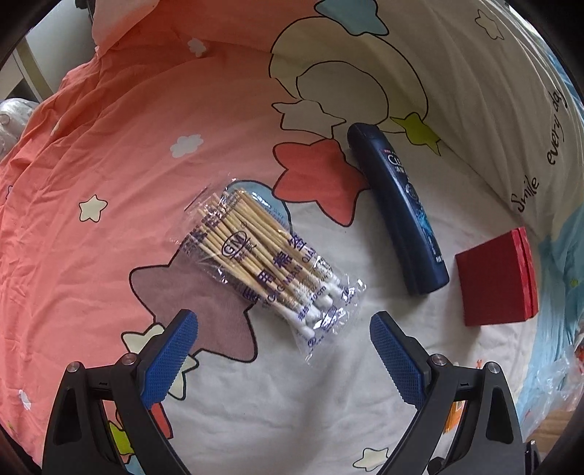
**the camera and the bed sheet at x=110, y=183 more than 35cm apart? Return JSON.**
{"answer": false}

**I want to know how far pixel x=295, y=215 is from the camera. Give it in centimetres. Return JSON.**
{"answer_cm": 15}

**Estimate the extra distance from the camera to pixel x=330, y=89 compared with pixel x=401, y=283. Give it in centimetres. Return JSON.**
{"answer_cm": 5}

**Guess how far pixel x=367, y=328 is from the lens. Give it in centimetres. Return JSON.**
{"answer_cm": 14}

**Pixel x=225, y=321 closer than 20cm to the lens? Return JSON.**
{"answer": true}

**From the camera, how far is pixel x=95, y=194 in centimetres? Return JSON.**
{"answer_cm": 14}

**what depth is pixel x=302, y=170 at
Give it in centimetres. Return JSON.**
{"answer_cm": 16}

